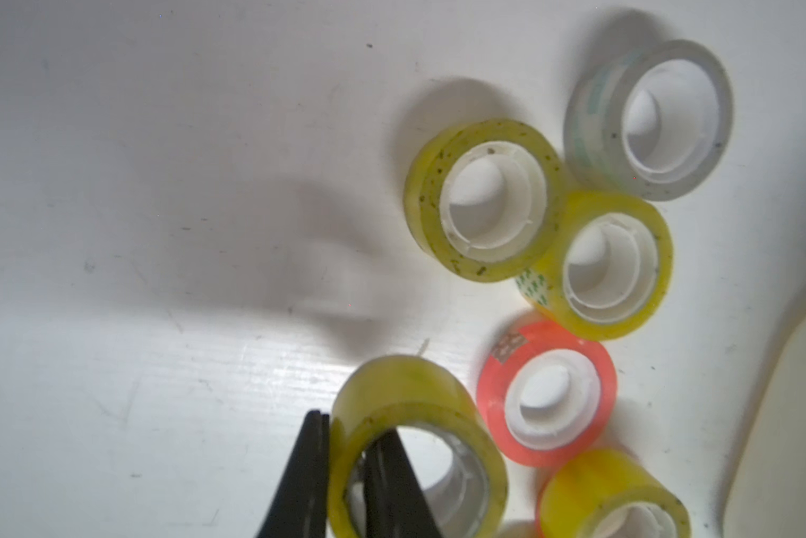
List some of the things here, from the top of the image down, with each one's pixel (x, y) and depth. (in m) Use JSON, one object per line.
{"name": "white plastic object", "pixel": [672, 116], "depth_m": 0.127}
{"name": "clear tape roll", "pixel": [652, 124], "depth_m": 0.132}
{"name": "white plastic object", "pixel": [522, 213], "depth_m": 0.119}
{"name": "white plastic object", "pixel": [610, 271], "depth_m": 0.135}
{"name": "red tape roll", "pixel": [546, 393], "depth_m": 0.145}
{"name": "white plastic object", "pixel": [541, 417], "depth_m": 0.145}

